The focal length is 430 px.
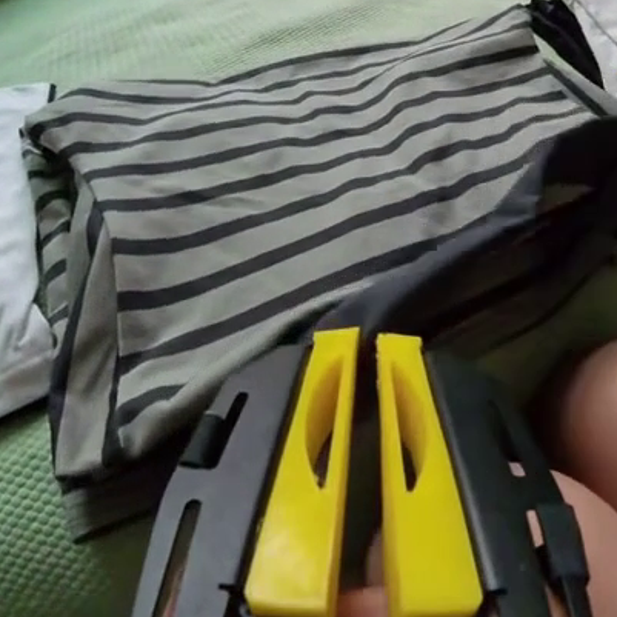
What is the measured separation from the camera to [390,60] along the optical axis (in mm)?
499

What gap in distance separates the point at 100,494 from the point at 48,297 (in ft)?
0.532

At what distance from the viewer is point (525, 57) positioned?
17.46 inches

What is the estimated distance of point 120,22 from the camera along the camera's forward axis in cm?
66.1

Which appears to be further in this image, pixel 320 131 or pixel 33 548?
pixel 320 131

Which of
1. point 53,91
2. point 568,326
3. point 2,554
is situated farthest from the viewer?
point 53,91

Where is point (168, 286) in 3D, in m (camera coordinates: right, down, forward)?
(-0.104, -0.017, 0.316)

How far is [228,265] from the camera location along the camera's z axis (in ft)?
1.084

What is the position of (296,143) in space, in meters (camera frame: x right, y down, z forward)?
(-0.015, -0.161, 0.412)

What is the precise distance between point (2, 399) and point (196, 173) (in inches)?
9.62

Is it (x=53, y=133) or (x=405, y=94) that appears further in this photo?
(x=405, y=94)

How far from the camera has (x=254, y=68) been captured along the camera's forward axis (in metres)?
0.497

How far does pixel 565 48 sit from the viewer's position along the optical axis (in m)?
0.530

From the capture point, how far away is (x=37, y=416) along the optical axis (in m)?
0.280

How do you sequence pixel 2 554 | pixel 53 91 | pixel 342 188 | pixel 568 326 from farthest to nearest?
pixel 53 91
pixel 342 188
pixel 568 326
pixel 2 554

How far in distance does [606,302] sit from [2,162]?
1.950ft

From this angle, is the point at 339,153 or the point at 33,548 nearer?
the point at 33,548

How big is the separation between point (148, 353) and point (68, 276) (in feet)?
0.314

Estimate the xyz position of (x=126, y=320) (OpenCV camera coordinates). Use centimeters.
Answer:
(-12.9, 0.6, 29.5)

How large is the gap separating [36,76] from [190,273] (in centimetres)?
53.5

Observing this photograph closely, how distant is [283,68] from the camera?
0.494m

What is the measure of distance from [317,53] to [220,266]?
0.353 meters

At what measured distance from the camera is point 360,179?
1.247ft
